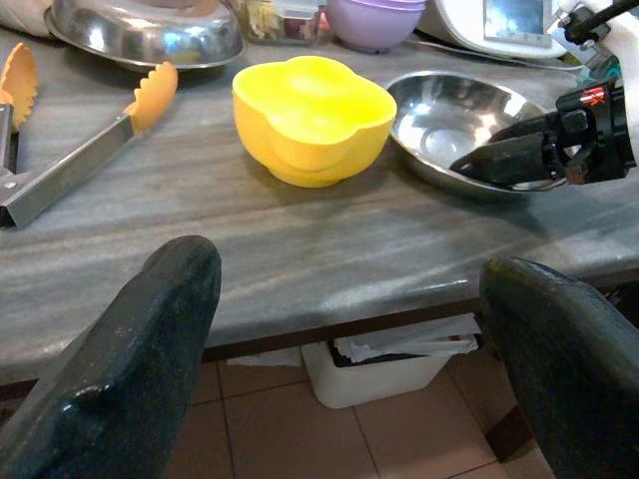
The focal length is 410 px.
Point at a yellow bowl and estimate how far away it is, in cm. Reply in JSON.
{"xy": [309, 116], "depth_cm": 30.0}
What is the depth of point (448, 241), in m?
0.253
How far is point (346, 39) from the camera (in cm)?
53.1
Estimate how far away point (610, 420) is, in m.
0.060
